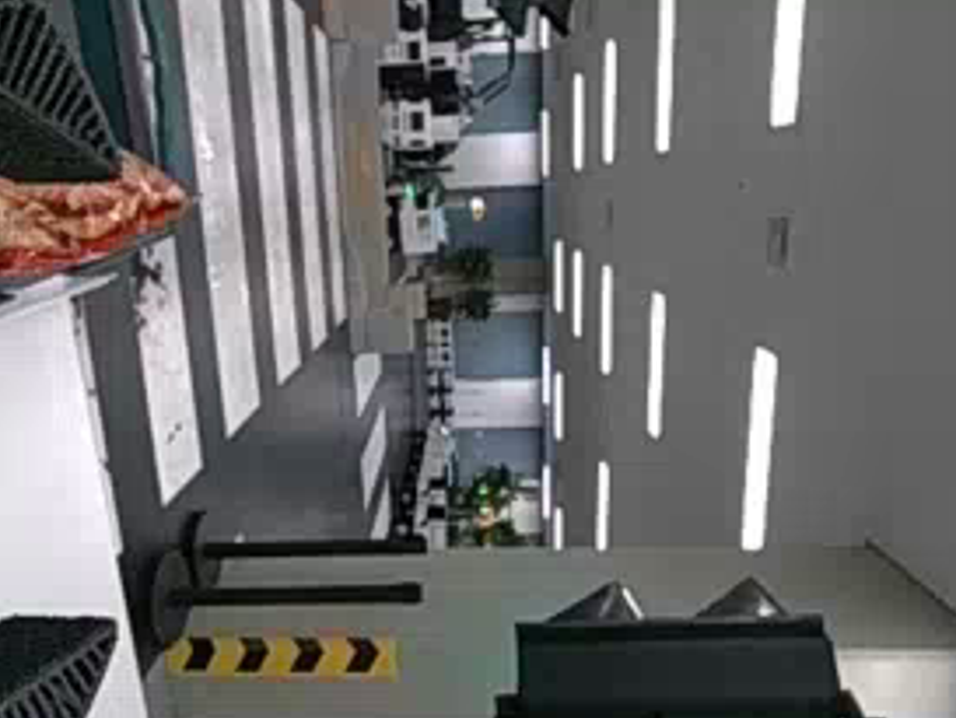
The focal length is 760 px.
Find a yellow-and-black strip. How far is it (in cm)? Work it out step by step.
Position in the image: (264, 656)
Endpoints: (169, 658), (397, 658)
Size in the image = 397 − 169 = 228 px
Physical size ≈ 78.2 cm
Distance = focal length × physical size ÷ size in the image = 760 × 78.2 ÷ 228 = 260.7 cm
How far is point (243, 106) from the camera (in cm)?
364.8
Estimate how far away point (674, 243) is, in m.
5.94
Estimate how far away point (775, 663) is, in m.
1.72
